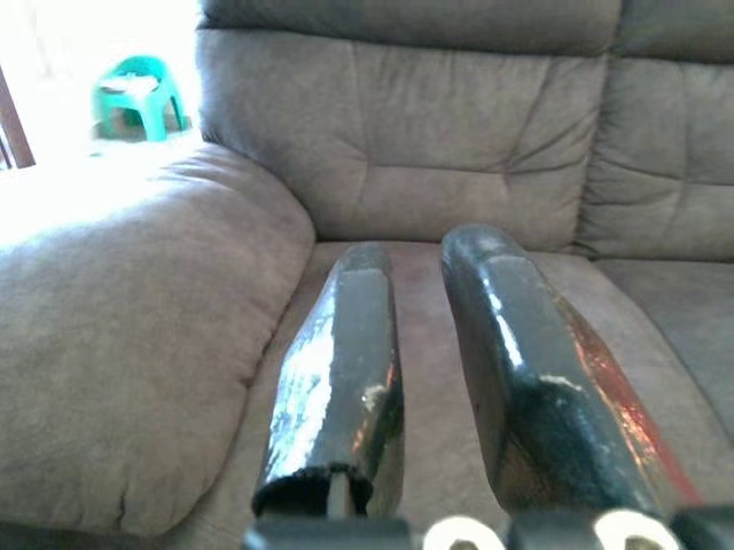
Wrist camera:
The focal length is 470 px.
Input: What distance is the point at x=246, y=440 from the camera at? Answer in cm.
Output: The distance from the camera to the point at x=246, y=440 comes out to 40.3 cm.
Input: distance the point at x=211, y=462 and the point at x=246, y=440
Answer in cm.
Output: The distance separating the point at x=211, y=462 and the point at x=246, y=440 is roughly 4.9 cm.
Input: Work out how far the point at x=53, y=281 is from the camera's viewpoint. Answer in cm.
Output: The estimated depth of the point at x=53, y=281 from the camera is 36.1 cm.
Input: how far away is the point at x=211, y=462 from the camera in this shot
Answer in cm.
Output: The distance from the camera to the point at x=211, y=462 is 35.7 cm.
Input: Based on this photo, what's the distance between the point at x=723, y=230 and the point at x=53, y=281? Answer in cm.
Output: The distance separating the point at x=723, y=230 and the point at x=53, y=281 is roughly 91.9 cm.
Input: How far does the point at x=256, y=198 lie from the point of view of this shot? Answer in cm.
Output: Measured from the camera, the point at x=256, y=198 is 64.8 cm away.
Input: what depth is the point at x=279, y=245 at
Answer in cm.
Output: The distance between the lens and the point at x=279, y=245 is 61.0 cm.
